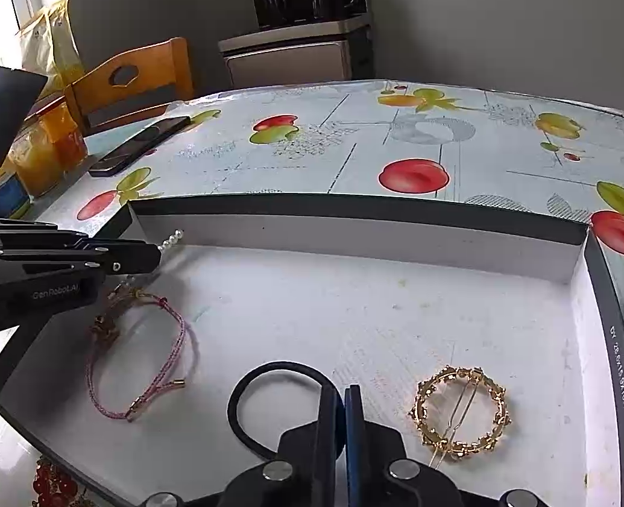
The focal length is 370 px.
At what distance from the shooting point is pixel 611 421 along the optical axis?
9.0 centimetres

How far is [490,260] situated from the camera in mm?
180

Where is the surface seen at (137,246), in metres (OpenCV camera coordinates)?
(-0.105, -0.007, 0.206)

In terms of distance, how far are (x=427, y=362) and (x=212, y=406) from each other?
3.84 inches

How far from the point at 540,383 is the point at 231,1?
1533mm

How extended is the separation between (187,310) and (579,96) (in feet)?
4.61

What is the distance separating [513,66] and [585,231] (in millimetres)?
1222

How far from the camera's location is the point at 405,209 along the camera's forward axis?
0.18 meters

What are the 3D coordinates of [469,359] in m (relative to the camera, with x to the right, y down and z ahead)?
(0.069, 0.045, 0.147)

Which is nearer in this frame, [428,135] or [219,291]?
[219,291]

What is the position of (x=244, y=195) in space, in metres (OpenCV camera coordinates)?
(-0.039, -0.035, 0.213)

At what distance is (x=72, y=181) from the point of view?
0.47 meters

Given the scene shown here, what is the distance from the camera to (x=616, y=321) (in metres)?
0.10

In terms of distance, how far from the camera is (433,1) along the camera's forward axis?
0.99 metres

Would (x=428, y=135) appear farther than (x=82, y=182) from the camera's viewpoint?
No

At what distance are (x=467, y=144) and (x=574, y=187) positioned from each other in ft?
0.35

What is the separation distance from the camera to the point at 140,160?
0.44m

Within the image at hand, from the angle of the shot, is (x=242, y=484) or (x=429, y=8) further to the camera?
(x=429, y=8)

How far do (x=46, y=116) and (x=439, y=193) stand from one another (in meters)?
0.59

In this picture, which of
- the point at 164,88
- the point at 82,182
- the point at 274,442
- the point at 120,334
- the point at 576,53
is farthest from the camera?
the point at 576,53

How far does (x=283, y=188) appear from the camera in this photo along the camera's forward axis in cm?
29.5

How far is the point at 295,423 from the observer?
0.457 feet

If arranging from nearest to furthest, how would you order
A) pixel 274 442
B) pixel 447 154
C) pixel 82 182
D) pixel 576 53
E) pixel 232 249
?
pixel 274 442
pixel 232 249
pixel 447 154
pixel 82 182
pixel 576 53
